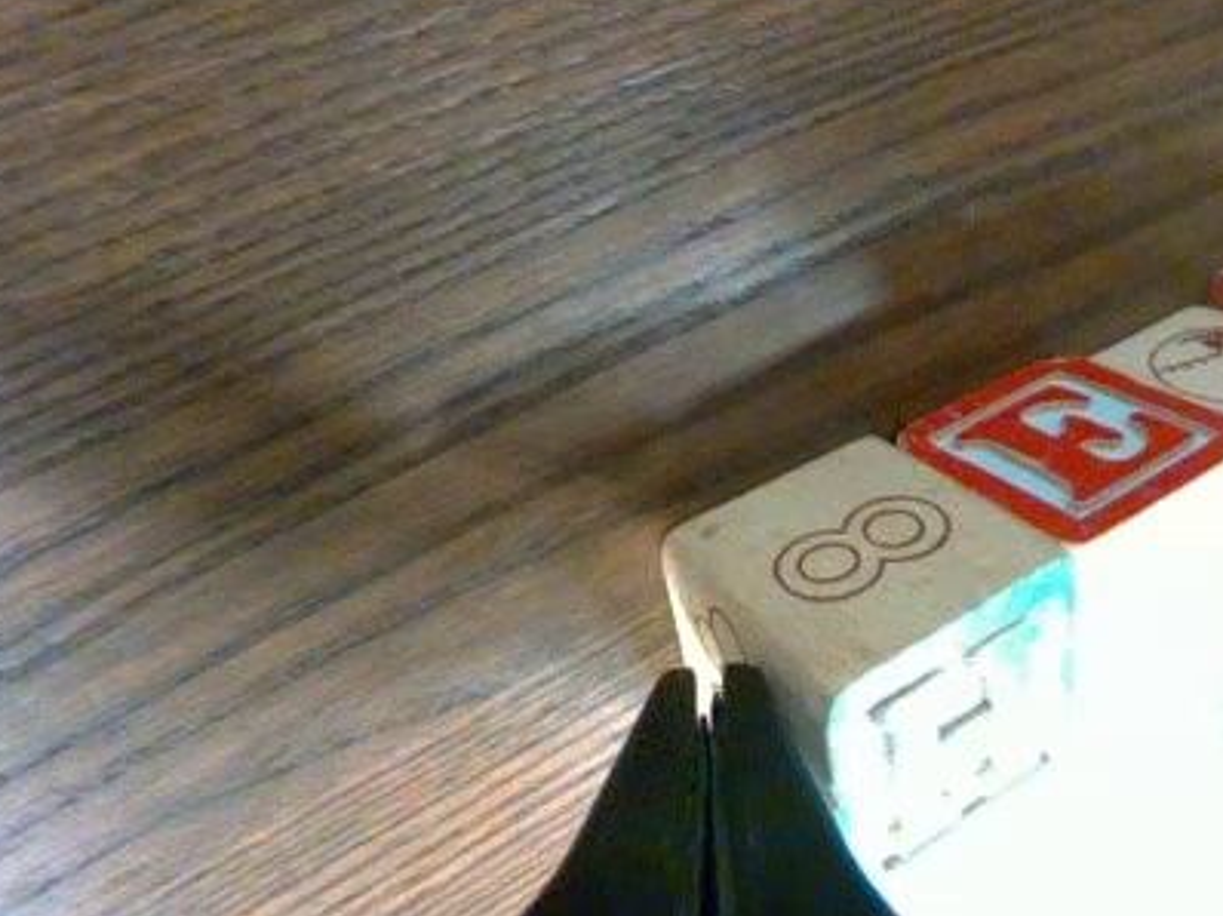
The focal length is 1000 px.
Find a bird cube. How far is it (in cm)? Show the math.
Pixel: (861, 582)
Endpoints: (768, 487), (1023, 774)
Size in the image = √((1023 - 768)² + (774 - 487)²) = 384 px
Actual size ≈ 3.9 cm
Depth = focal length × actual size / size in the image = 1000 × 3.9 / 384 = 10.2 cm
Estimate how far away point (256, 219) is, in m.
0.081
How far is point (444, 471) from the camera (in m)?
0.095
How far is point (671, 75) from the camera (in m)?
0.096
